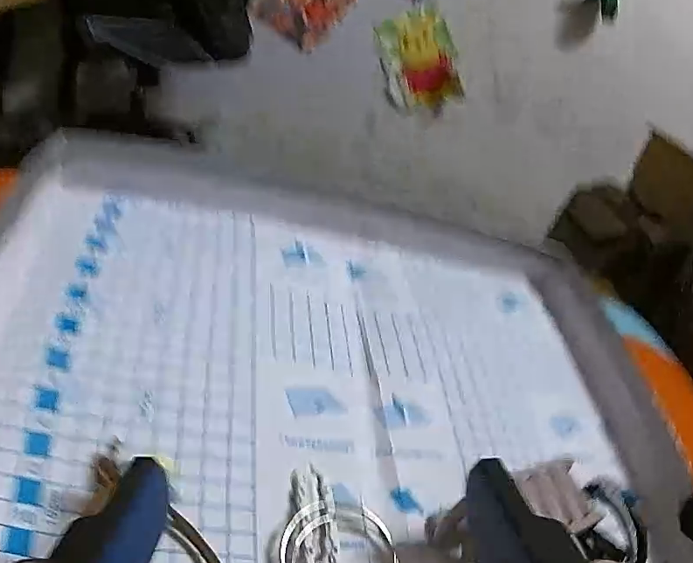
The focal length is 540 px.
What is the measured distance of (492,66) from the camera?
1953 mm

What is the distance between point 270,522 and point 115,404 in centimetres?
7.4

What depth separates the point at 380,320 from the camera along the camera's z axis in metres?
0.284

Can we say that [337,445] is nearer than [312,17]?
Yes

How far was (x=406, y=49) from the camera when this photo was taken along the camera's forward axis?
73.96 inches

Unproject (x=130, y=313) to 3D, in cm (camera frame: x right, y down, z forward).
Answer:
(-9.5, 1.3, 22.4)

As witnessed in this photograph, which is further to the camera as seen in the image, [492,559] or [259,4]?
[259,4]

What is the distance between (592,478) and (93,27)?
4.532 ft

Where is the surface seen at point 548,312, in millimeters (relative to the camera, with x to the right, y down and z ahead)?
(141, 20, 357)

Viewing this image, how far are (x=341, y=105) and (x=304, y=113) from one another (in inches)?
5.58

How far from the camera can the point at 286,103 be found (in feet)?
6.367

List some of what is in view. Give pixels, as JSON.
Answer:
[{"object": "silver ring bangles", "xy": [338, 562]}]

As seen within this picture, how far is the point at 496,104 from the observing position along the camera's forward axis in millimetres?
2041

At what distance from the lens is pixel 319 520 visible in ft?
0.600

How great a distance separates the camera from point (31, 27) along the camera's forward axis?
5.092 ft

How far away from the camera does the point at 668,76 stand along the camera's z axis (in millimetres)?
2020

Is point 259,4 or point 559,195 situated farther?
point 559,195

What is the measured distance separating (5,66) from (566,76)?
2200mm
